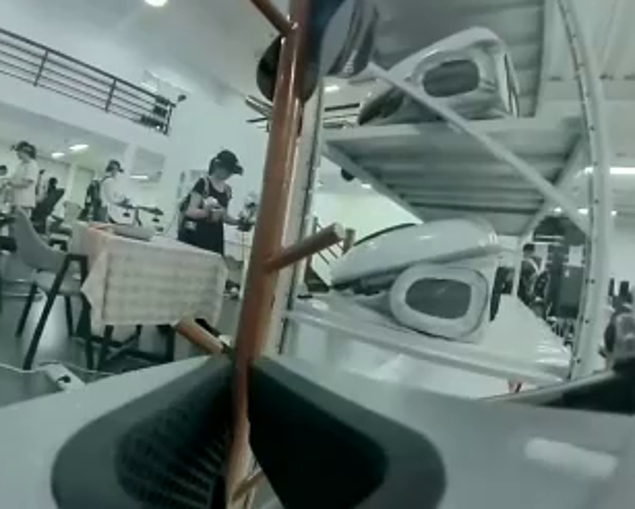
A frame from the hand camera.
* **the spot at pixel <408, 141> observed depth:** 70 cm
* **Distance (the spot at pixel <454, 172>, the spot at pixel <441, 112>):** 39 cm
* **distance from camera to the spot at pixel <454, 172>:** 92 cm
